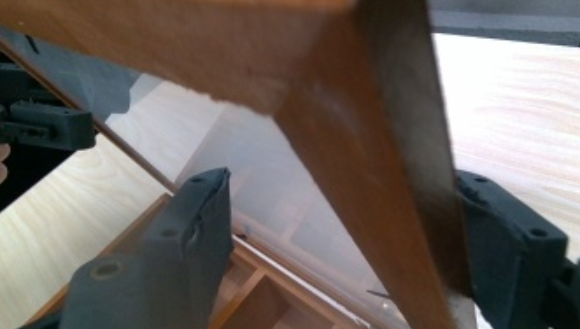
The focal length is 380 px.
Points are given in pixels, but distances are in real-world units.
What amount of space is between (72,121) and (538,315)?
0.22 metres

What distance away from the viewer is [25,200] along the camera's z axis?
19.15 inches

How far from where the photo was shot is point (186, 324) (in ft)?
0.23

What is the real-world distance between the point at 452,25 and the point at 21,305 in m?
2.07

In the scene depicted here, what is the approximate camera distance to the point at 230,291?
0.961 ft

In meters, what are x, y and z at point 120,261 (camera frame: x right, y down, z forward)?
(-0.027, 0.016, 0.061)

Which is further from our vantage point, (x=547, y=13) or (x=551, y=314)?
(x=547, y=13)

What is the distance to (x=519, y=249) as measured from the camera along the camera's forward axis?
0.07 meters

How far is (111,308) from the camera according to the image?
0.05 metres

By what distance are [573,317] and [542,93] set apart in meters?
0.33

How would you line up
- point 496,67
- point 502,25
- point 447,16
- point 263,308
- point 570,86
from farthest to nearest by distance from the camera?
point 447,16, point 502,25, point 496,67, point 570,86, point 263,308

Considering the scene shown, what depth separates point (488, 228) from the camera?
80mm

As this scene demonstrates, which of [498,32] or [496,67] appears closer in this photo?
[496,67]

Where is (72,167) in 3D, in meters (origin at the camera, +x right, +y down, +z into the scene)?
(-0.283, 0.004, 0.502)

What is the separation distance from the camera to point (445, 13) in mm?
1939

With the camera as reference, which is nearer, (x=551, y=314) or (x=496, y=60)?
(x=551, y=314)

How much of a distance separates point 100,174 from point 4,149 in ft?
0.64

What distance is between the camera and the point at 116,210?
41.2cm

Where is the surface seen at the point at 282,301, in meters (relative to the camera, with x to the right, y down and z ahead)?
(-0.005, 0.094, 0.259)

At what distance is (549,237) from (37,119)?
0.776 feet

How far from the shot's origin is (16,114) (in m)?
0.21

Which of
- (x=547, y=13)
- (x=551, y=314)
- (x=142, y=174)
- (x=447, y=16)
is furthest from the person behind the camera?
(x=447, y=16)

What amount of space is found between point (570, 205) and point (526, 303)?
9.27 inches
